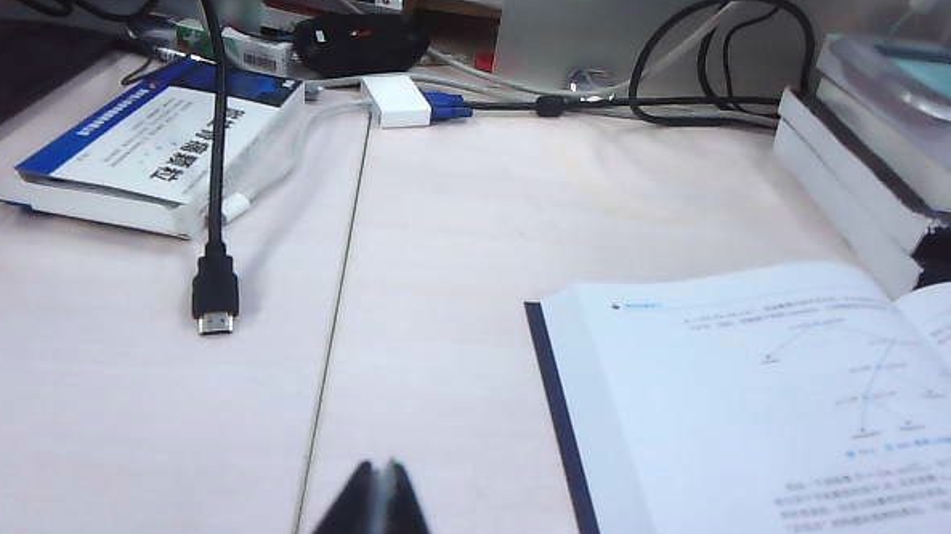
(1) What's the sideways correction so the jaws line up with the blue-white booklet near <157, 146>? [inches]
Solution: Left: 6.4 in.
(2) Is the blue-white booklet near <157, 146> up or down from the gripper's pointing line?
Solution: Down.
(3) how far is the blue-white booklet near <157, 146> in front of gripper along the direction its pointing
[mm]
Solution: 318 mm.
